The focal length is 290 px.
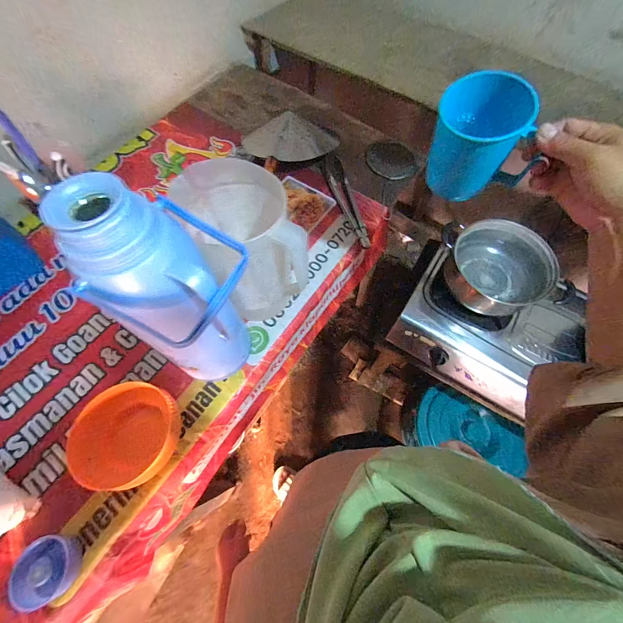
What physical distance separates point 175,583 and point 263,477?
17.86 inches

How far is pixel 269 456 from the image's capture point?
3.830ft

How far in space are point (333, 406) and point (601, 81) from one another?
1318 mm

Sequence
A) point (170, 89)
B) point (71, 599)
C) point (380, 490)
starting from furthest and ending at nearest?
1. point (170, 89)
2. point (71, 599)
3. point (380, 490)

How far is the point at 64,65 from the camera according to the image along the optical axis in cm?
68.1

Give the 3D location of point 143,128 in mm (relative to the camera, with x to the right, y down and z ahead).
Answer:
(-483, -527, 834)

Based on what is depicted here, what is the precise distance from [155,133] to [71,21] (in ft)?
0.821

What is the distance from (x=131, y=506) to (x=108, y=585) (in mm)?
113

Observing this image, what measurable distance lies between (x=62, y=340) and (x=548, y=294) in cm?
107.8

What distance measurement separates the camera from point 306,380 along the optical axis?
4.172 ft

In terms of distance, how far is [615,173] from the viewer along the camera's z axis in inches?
9.64

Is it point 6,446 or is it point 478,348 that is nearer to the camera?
point 6,446

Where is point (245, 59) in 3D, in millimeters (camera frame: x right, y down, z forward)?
(-241, -923, 1062)

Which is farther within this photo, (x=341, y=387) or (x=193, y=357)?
(x=341, y=387)

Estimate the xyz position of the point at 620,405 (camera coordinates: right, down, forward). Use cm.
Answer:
(28.4, 8.6, 26.5)

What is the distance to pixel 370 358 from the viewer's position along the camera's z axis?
1.289 m

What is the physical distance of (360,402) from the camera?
4.108 feet

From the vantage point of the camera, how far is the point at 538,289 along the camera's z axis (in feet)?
2.327

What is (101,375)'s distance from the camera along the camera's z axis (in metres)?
0.549

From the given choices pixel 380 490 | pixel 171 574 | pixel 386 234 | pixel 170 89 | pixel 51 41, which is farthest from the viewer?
pixel 386 234

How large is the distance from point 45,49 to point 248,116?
458mm

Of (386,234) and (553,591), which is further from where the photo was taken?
(386,234)

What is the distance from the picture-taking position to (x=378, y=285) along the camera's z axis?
1.361 meters
